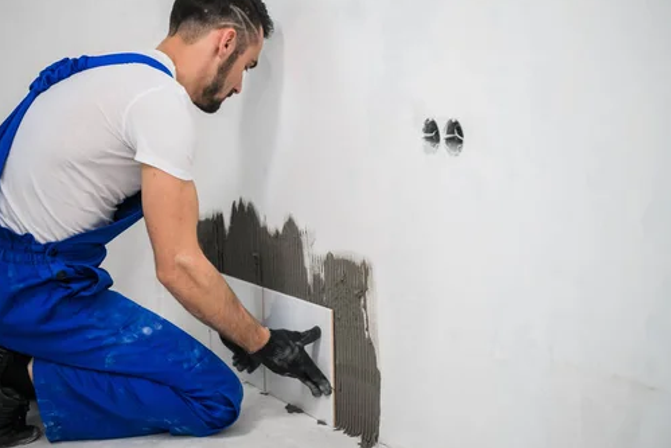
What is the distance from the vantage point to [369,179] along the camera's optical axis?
71.9 inches

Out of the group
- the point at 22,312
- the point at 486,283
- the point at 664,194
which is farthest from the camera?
the point at 22,312

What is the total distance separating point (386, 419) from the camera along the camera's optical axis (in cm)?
185

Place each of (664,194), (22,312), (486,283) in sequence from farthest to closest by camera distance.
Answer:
(22,312)
(486,283)
(664,194)

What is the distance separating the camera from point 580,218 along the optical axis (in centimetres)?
134

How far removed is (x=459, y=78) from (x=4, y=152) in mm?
1105

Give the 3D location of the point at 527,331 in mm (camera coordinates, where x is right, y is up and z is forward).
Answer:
(365, -204, 1468)

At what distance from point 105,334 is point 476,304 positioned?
927 mm

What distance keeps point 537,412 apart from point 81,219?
115 centimetres

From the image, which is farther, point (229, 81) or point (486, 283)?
point (229, 81)

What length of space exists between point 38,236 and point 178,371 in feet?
1.57

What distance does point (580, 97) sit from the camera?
4.31ft

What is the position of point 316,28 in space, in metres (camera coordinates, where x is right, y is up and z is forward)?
(-0.05, 0.49, 1.93)

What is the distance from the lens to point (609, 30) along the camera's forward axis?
126cm

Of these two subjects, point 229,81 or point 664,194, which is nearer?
point 664,194

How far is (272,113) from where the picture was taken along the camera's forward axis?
2.16 meters

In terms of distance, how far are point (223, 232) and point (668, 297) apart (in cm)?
150

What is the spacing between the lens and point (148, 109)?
1725 mm

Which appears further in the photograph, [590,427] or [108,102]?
[108,102]

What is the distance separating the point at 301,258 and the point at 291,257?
0.05 m

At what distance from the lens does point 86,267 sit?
1.91 m

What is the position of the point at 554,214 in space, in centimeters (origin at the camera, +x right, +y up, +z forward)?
(39, 2, 139)

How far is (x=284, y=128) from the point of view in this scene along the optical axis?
2112mm
